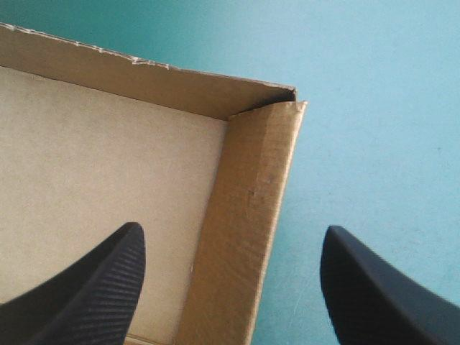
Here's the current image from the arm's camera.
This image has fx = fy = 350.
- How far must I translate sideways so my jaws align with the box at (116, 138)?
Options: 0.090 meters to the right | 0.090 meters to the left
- 0.090 meters to the left
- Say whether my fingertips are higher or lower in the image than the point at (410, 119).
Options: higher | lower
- lower
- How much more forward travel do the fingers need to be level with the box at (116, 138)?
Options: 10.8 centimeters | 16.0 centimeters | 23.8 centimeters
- 16.0 centimeters
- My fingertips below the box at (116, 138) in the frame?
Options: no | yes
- yes
